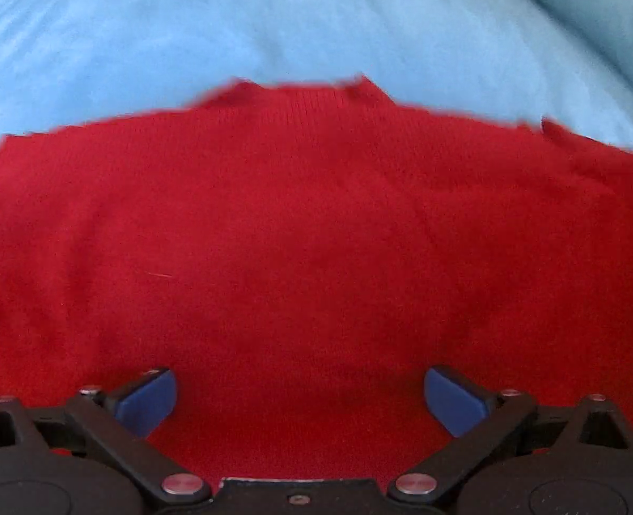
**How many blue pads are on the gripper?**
There are two blue pads on the gripper.

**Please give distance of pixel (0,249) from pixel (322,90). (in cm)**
20.5 centimeters.

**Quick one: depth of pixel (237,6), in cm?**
31.2 centimeters.

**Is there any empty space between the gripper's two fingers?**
Yes, the two fingers are spread apart with a gap between them.

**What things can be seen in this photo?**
A red knit garment, light blue fabric behind it, and a black gripper with blue finger pads are in view.

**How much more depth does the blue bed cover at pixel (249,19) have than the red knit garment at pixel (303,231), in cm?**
12.7 centimeters.

